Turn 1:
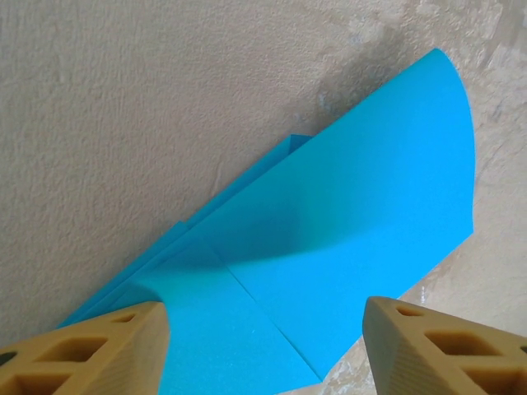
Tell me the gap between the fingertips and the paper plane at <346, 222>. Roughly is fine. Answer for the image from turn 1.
0.05 meters
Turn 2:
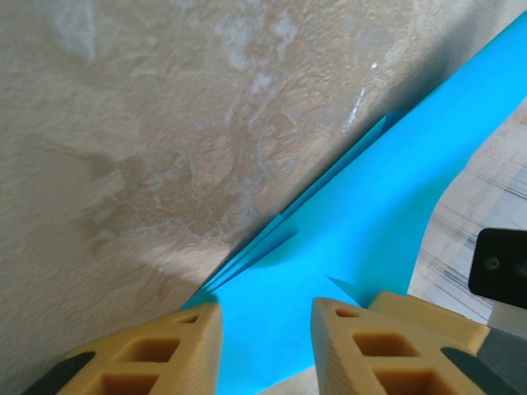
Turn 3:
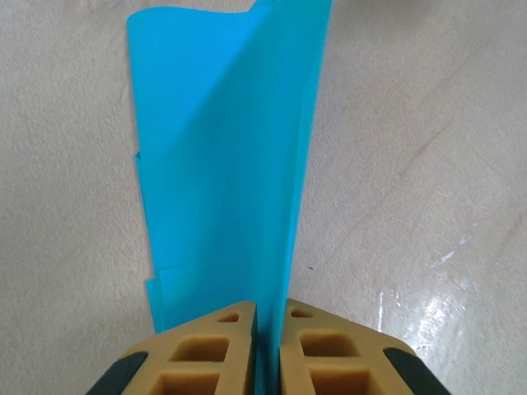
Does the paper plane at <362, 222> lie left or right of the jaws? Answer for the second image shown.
Right
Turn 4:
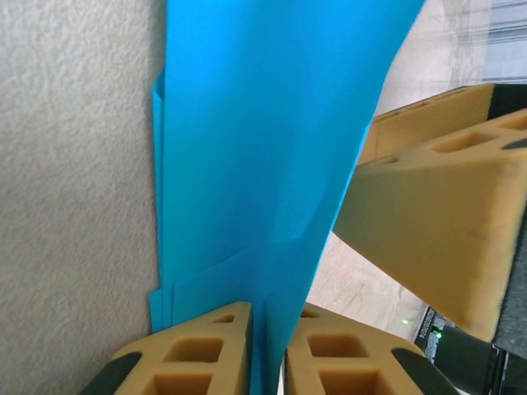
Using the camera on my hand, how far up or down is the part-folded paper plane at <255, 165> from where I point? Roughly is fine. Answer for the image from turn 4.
0.04 meters up
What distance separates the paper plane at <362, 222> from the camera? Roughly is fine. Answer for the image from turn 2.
0.12 meters
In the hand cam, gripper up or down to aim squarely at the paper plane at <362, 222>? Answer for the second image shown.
Up
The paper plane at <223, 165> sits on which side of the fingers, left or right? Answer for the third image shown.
Left
